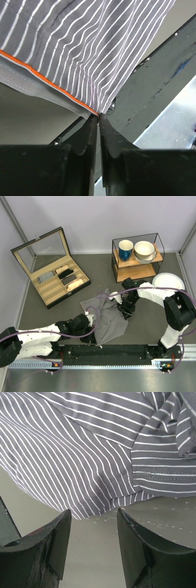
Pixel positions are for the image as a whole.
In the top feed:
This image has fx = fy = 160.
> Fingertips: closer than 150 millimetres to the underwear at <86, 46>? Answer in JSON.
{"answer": true}
